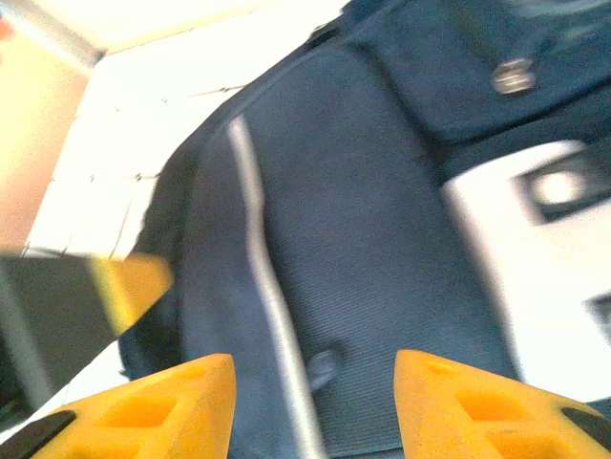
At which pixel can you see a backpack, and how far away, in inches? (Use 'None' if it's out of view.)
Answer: [381, 239], 7.5 inches
